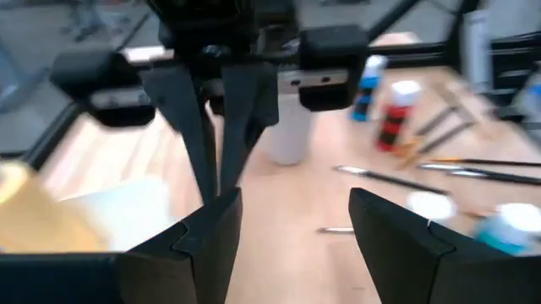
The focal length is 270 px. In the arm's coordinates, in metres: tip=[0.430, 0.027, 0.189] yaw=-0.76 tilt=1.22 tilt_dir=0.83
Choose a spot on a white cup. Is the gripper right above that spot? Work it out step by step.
White cup: at (286, 138)
Spot straight below the gripper: below the image
Offset right in the image ≈ 0.000 m
Offset up in the image ≈ 0.197 m
Image right, in the arm's axes = (cos(yaw), sin(yaw)) = (cos(-0.76), sin(-0.76)) = (0.725, -0.689)
Image up, in the arm's axes = (-sin(yaw), cos(yaw)) = (0.689, 0.725)
Move = offset right × image right + offset up × image up = 0.000 × (0.725, -0.689) + 0.197 × (0.689, 0.725) = (0.136, 0.143) m
New position = tip + move = (0.430, 0.027) + (0.136, 0.143) = (0.566, 0.170) m
Length of the move = √(0.136² + 0.143²) = 0.197 m
Lined up (within 0.02 m)? 0.197 ≥ 0.02, so no
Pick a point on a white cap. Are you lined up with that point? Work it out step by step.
White cap: at (407, 89)
Spot straight below the gripper: below the image
Offset right in the image ≈ 0.152 m
Offset up in the image ≈ 0.239 m
Image right, in the arm's axes = (cos(yaw), sin(yaw)) = (cos(-0.76), sin(-0.76)) = (0.725, -0.689)
Image up, in the arm's axes = (-sin(yaw), cos(yaw)) = (0.689, 0.725)
Move = offset right × image right + offset up × image up = 0.152 × (0.725, -0.689) + 0.239 × (0.689, 0.725) = (0.275, 0.069) m
New position = tip + move = (0.430, 0.027) + (0.275, 0.069) = (0.705, 0.096) m
Length of the move = √(0.275² + 0.069²) = 0.284 m
Lined up (within 0.02 m)? 0.284 ≥ 0.02, so no
